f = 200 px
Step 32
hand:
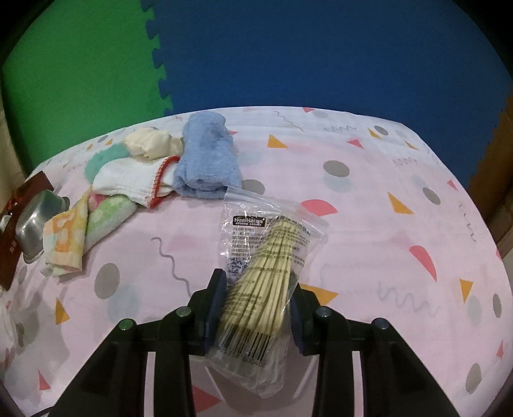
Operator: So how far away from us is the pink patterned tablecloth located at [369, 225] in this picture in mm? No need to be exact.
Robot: 150
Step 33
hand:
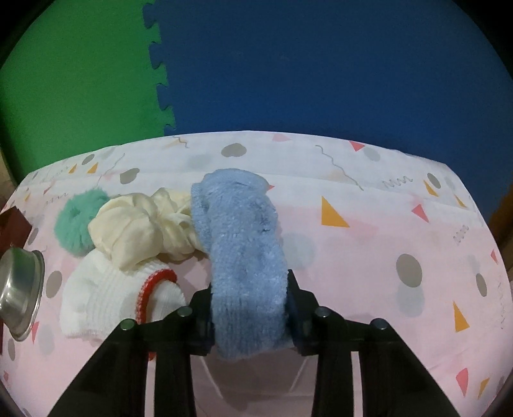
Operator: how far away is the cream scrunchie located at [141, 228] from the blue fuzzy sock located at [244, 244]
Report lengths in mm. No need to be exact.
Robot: 56
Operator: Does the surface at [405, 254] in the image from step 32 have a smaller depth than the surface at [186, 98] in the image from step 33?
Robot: yes
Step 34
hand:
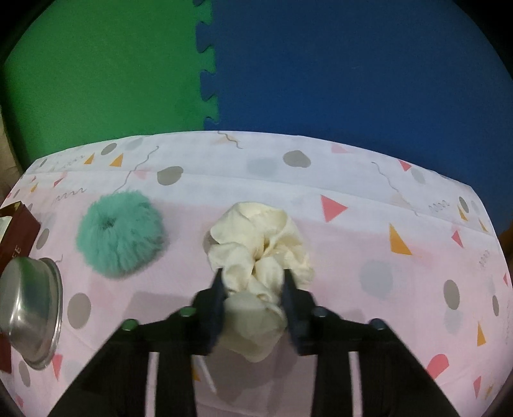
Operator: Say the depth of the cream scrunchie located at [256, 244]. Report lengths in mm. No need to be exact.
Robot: 117
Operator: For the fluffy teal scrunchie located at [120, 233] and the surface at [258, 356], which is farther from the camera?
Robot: fluffy teal scrunchie located at [120, 233]
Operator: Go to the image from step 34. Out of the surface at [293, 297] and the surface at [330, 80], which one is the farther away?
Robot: surface at [330, 80]
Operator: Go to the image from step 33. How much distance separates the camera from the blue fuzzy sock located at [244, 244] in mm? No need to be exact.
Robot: 94
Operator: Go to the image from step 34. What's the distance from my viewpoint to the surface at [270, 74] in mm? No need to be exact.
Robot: 195
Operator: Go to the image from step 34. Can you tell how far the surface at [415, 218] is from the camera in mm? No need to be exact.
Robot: 162
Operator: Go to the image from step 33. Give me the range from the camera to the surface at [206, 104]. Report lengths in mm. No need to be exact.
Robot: 247
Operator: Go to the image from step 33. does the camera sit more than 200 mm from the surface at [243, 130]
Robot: yes
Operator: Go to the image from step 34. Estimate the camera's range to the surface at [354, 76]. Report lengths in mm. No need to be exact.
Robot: 171
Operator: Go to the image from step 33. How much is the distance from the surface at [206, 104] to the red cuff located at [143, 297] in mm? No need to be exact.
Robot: 266
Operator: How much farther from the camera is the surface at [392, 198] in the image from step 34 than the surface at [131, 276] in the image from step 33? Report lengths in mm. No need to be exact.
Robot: 83
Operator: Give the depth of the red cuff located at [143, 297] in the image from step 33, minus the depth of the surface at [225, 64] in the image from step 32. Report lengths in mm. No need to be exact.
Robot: -197
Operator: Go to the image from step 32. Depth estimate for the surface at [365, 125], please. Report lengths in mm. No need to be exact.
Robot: 294
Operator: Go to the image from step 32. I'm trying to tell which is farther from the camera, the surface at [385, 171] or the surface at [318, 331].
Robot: surface at [385, 171]
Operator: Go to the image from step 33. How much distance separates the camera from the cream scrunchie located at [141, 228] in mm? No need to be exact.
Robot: 93
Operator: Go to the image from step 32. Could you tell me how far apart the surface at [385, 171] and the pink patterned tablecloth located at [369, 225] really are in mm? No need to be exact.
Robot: 104
